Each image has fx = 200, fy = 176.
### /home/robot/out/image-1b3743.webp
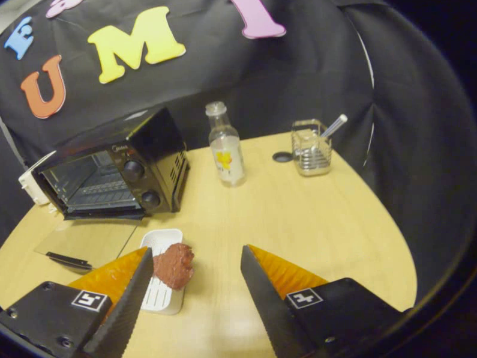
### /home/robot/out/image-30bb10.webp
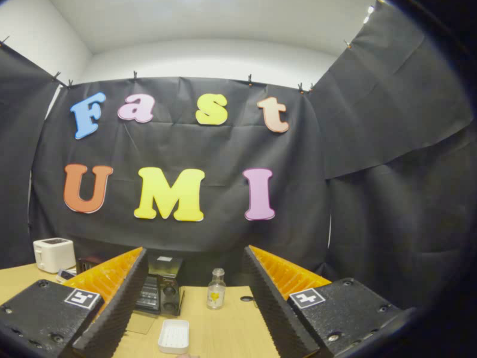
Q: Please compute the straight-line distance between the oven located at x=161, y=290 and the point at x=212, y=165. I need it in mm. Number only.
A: 734
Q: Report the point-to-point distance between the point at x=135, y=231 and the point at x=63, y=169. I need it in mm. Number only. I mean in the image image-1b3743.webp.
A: 299
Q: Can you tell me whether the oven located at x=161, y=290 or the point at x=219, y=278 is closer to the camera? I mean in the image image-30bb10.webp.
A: oven located at x=161, y=290
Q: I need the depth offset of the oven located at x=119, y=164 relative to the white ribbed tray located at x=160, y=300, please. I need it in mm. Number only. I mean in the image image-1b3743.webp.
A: 73
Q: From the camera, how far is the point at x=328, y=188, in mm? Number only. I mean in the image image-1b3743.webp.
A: 392
